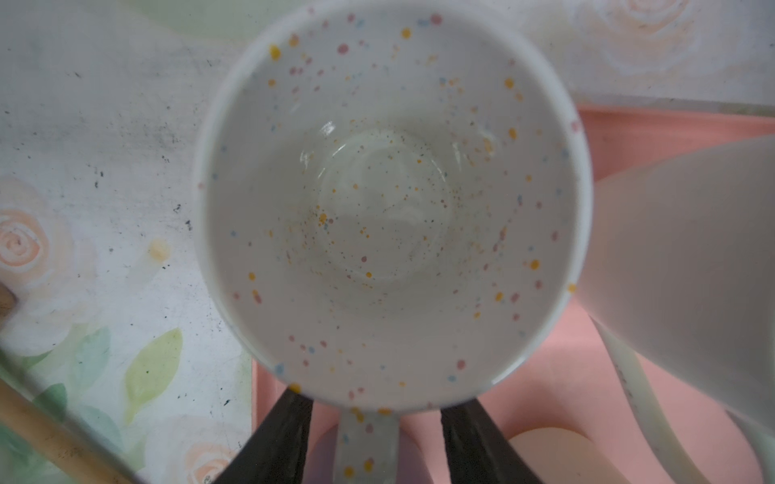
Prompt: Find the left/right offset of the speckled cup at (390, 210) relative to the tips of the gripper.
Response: right 0.8 centimeters

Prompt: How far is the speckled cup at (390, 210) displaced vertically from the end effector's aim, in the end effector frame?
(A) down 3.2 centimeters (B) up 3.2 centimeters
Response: (B) up 3.2 centimeters

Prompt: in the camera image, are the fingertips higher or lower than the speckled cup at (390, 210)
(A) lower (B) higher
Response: (A) lower

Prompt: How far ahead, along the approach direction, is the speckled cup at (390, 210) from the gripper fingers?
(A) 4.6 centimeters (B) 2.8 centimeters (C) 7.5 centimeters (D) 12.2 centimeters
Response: (C) 7.5 centimeters

